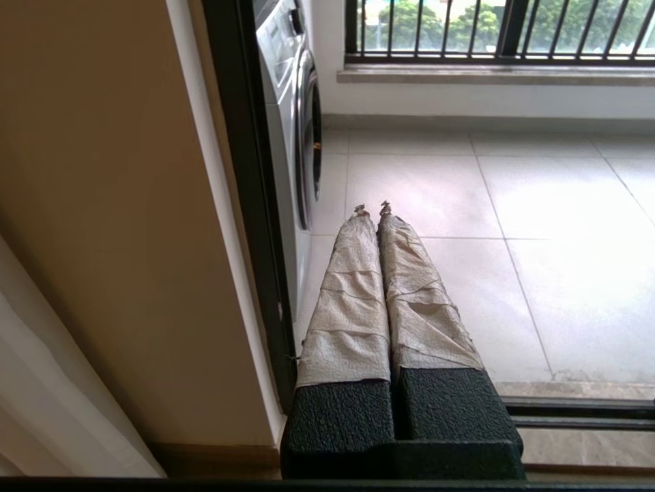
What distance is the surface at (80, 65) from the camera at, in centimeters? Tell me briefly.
Estimated at 42.9 cm.

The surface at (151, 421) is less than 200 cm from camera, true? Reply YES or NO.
YES

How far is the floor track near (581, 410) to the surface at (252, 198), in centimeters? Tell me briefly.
About 97.3 cm apart.

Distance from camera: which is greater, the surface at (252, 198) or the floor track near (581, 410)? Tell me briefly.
The floor track near (581, 410) sits farther back.

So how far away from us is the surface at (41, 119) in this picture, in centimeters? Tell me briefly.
Its depth is about 46.9 cm.

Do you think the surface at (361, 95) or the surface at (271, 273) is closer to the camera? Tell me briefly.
Going with the surface at (271, 273).

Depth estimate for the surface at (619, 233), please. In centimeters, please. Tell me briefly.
I'd say 161.1 cm.

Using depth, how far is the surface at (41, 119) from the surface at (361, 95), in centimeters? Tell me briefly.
Around 180.2 cm, point to point.

